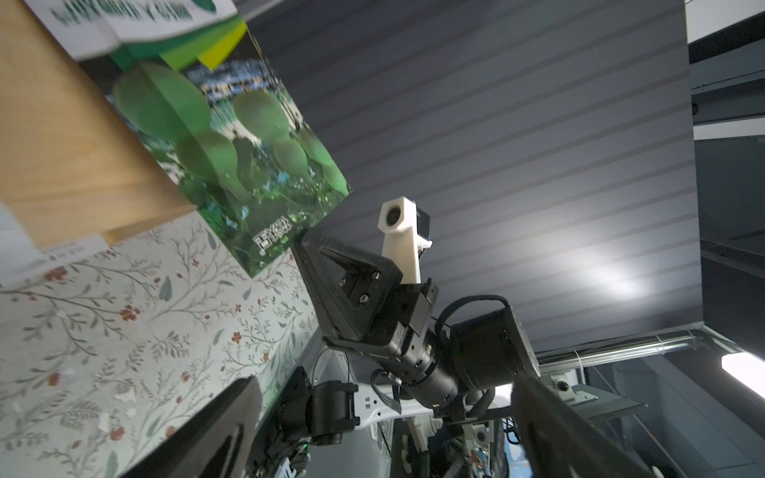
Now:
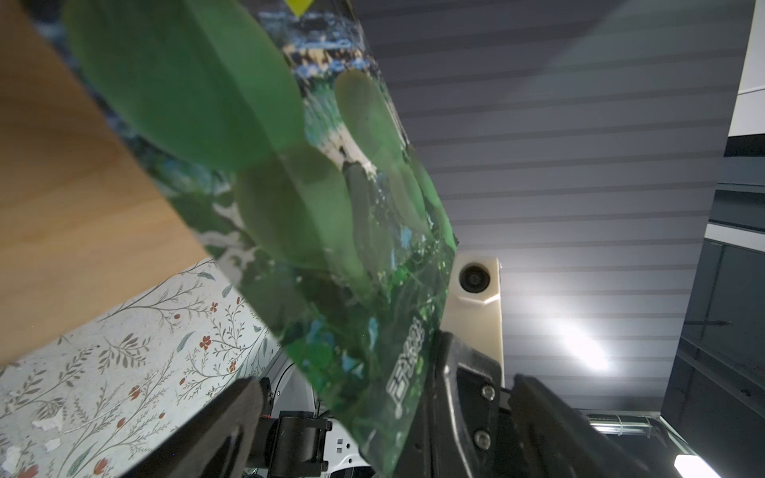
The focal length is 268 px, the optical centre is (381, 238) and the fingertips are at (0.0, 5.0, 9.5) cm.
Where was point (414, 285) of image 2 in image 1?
[286, 201]
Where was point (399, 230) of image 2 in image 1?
[277, 172]
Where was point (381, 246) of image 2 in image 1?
[259, 178]
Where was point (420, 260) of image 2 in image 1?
[294, 190]
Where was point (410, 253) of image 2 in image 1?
[284, 185]
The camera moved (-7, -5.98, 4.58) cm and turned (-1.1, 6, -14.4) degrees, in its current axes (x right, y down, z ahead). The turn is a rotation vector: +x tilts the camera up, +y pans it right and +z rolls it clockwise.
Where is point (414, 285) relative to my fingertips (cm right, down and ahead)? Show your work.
Match in image 1: (286, 201)
Lens distortion: small
With the camera's turn undone = (286, 201) rotated by (1.1, -6, 14.4) degrees = (267, 167)
Disparity in x = 267 - 414 = -147 px
Pixels from centre = 267 - 381 = -114 px
Depth = (focal length × move right - pixels from centre × move ahead) / disparity = (268 × (-7) - (-114) × 4.58) / (-147) = (-1876 - (-522.12)) / (-147) = -1353.88 / (-147) = 9.2 cm
Right of the camera = (x - centre x) × depth / focal length = (414 - 381) × 9.2 / 268 = 1.1 cm
Down from the camera = (y - centre y) × depth / focal length = (285 - 238) × 9.2 / 268 = 1.6 cm
Offset = (right, down, depth) - fingertips = (1.1, 1.6, 9.2) - (0.0, 5.0, 9.5) = (1.1, -3.4, -0.3) cm
Between the fingers? no
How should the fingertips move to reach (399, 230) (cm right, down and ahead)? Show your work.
Match in image 1: (277, 172)
Lens distortion: small
With the camera's turn undone = (277, 172) rotated by (1.1, -6, 14.4) degrees = (265, 135)
Disparity in x = 265 - 399 = -134 px
Pixels from centre = 265 - 381 = -116 px
Depth = (focal length × move right - pixels from centre × move ahead) / disparity = (268 × (-7) - (-116) × 4.58) / (-134) = (-1876 - (-531.28)) / (-134) = -1344.72 / (-134) = 10.0 cm
Right of the camera = (x - centre x) × depth / focal length = (399 - 381) × 10.0 / 268 = 0.7 cm
Down from the camera = (y - centre y) × depth / focal length = (230 - 238) × 10.0 / 268 = -0.3 cm
Offset = (right, down, depth) - fingertips = (0.7, -0.3, 10.0) - (0.0, 5.0, 9.5) = (0.7, -5.3, 0.5) cm
Between the fingers? no
